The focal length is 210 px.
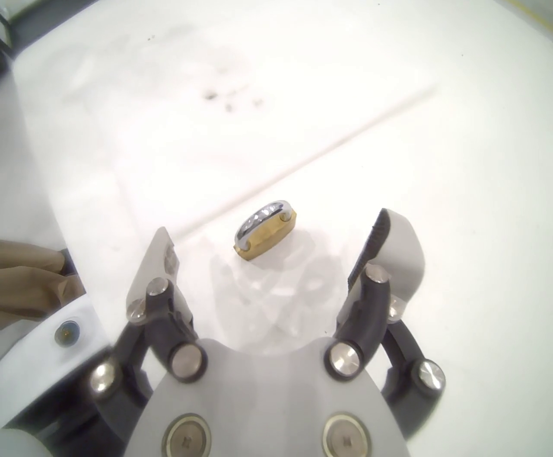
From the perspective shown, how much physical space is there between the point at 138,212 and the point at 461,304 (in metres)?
0.260

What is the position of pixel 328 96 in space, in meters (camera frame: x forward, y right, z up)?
(0.196, 0.052, 0.117)

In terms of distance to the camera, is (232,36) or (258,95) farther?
(232,36)

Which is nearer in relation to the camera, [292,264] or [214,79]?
[292,264]

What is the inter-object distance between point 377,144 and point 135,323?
20.5 cm

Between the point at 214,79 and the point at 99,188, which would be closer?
the point at 99,188

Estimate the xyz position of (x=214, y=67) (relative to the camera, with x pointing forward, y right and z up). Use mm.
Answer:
(214, -62, 159)

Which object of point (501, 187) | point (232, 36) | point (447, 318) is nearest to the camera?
point (447, 318)

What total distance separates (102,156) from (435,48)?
1.178 feet

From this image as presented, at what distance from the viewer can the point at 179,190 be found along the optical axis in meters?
0.175

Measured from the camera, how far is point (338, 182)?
0.172 metres

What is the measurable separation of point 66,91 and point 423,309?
40.9 cm

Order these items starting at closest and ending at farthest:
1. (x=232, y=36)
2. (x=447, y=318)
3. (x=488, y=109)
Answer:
(x=447, y=318)
(x=488, y=109)
(x=232, y=36)

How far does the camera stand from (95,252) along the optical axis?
0.534 feet

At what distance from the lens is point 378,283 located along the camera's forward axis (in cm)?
6.8

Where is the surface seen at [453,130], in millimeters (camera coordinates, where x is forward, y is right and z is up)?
(179, 164, 80)

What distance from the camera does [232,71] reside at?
210 millimetres

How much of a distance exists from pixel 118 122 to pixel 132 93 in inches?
1.46

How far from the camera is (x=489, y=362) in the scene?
13.0 cm

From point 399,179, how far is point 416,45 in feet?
0.551

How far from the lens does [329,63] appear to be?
20.7cm

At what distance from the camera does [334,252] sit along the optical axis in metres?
0.157

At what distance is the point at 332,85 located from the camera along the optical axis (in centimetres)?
19.9
